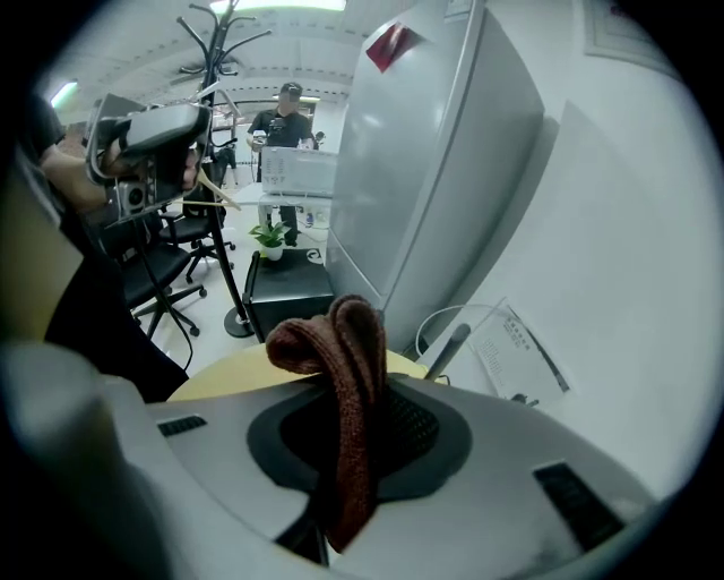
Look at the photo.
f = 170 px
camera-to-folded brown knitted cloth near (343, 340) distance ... 9 centimetres
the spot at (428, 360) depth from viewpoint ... 74 centimetres
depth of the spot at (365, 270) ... 55 centimetres
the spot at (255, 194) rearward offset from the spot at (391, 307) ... 20 centimetres
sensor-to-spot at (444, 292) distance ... 76 centimetres
